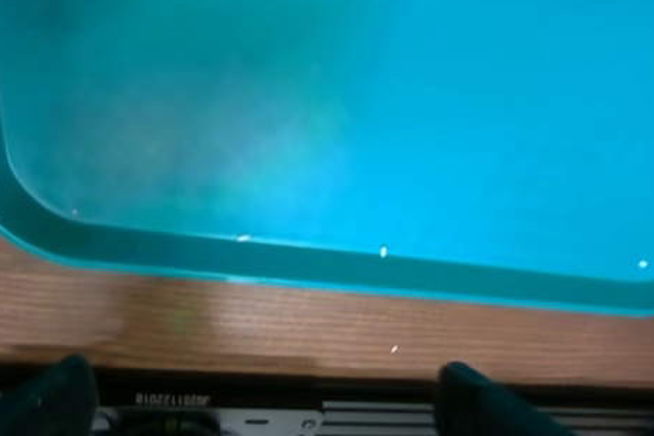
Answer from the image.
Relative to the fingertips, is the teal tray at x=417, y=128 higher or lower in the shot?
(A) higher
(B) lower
A

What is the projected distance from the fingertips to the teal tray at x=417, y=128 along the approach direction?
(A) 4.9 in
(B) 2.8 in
A

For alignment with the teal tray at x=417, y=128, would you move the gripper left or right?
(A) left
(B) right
B

